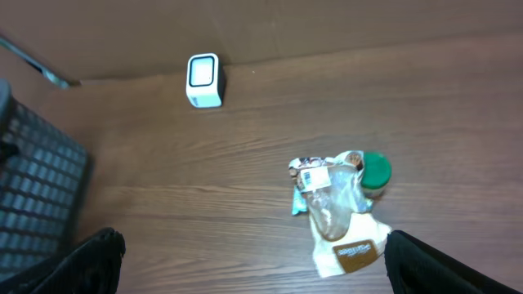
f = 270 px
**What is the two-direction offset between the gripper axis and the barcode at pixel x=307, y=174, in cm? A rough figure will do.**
Right by 9 cm, then down by 18 cm.

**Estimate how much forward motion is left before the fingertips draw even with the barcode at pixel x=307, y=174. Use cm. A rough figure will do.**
About 35 cm.

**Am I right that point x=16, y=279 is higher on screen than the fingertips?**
No.

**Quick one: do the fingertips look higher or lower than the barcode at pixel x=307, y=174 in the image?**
Lower.

